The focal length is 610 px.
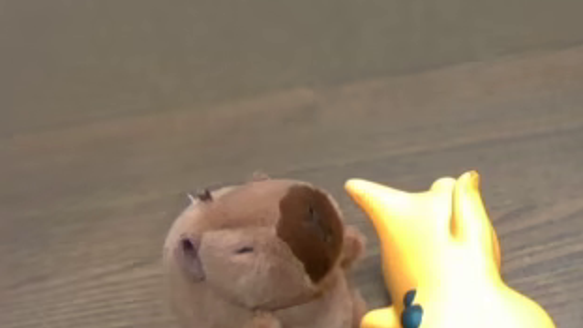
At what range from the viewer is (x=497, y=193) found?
1.302 feet

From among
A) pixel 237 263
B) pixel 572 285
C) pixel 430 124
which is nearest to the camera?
pixel 237 263

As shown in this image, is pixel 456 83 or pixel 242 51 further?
pixel 242 51

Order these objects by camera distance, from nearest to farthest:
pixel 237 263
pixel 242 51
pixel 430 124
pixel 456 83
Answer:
pixel 237 263 < pixel 430 124 < pixel 456 83 < pixel 242 51

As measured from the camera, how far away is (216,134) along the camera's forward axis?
0.572 metres

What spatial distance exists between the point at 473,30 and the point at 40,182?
0.420 metres

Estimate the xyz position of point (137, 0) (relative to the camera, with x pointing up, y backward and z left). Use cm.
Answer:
(15.1, -58.8, 14.0)

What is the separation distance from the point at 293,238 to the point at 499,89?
34.5cm

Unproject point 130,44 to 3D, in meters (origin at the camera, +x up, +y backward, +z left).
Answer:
(0.116, -0.612, 0.152)

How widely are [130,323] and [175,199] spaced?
0.131 metres

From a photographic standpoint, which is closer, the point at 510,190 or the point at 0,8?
the point at 510,190

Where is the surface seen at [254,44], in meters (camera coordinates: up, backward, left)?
(0.116, -0.599, 0.034)

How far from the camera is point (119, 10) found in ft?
1.953

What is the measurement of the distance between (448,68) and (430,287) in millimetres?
374

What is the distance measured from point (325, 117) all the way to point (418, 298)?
32.0 centimetres

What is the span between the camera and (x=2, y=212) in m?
0.535

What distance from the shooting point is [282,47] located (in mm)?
599

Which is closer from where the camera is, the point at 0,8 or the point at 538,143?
the point at 538,143

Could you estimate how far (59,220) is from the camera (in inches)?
19.69

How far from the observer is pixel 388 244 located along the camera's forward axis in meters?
0.299

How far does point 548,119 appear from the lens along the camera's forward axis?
0.463 m

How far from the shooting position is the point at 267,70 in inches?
24.12

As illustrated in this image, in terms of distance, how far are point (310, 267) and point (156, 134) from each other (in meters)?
0.378
